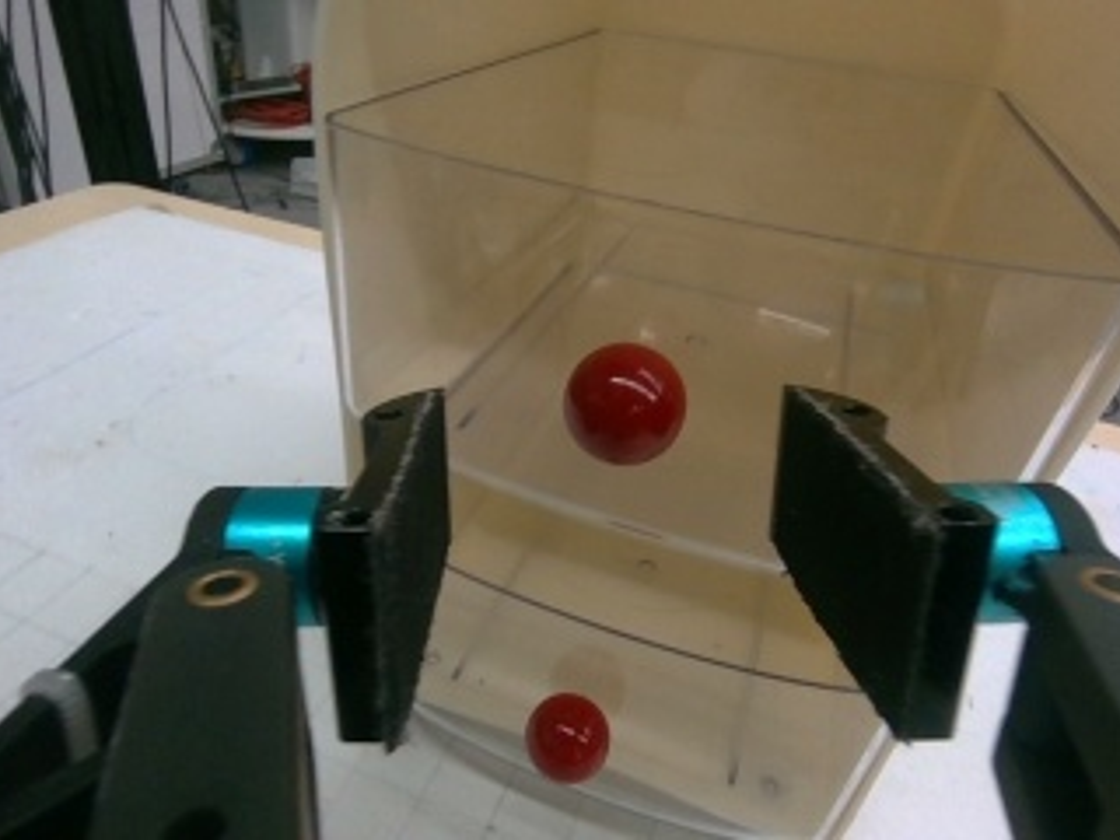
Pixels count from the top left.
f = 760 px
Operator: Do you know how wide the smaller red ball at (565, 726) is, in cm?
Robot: 1.6 centimetres
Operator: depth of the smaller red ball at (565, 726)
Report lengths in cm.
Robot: 15.1 centimetres
